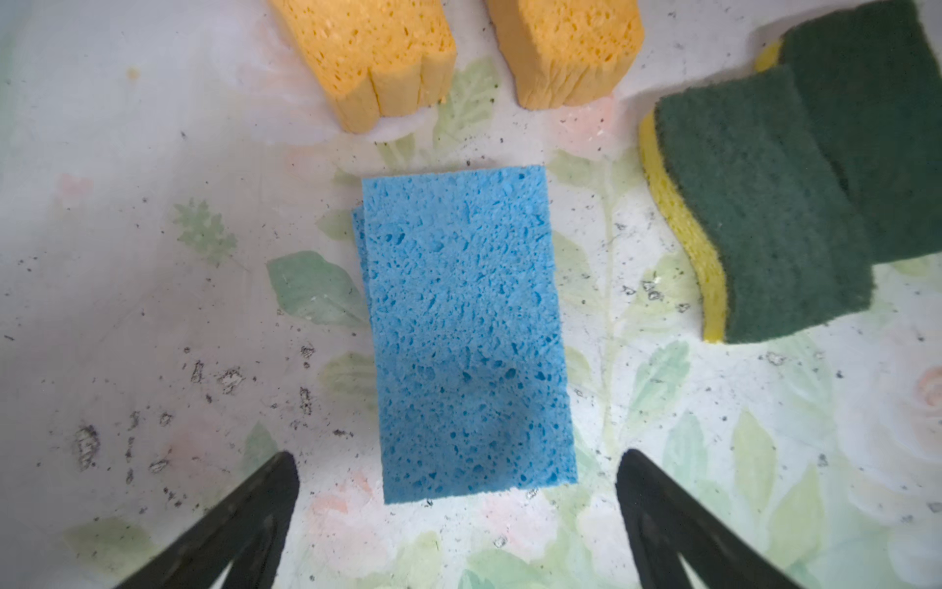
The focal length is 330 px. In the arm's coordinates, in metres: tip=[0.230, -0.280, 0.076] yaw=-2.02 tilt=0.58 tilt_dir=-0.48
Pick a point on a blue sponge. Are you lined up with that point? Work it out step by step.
Blue sponge: at (464, 332)
Going straight down, the gripper lands at: (454, 436)
Gap right in the image ≈ 0.004 m
Gap up in the image ≈ 0.038 m
Image right, in the arm's axes = (cos(yaw), sin(yaw)) = (cos(-2.02), sin(-2.02)) = (-0.434, -0.901)
Image up, in the arm's axes = (-sin(yaw), cos(yaw)) = (0.901, -0.434)
Move = gap right * image right + gap up * image up = 0.004 * (-0.434, -0.901) + 0.038 * (0.901, -0.434) = (0.033, -0.020) m
Goal = tip + move = (0.230, -0.280) + (0.033, -0.020) = (0.263, -0.300) m
Length of the move = sqrt(0.033^2 + (-0.020)^2) = 0.039 m
Lined up (within 0.02 m)? 0.039 >= 0.02, so no
